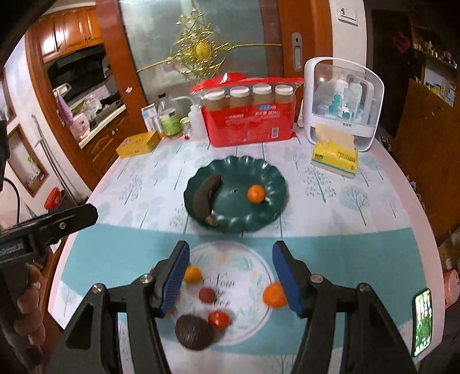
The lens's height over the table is 0.316 metres.
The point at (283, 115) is 0.098 metres above the table.
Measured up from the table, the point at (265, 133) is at 0.035 metres.
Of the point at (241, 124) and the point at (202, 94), the point at (241, 124) is lower.
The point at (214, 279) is 0.000 metres above the table.
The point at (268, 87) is 0.189 metres above the table.
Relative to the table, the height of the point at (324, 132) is 0.085 metres.
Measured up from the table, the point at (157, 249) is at 0.000 metres.
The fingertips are 0.195 metres off the table.
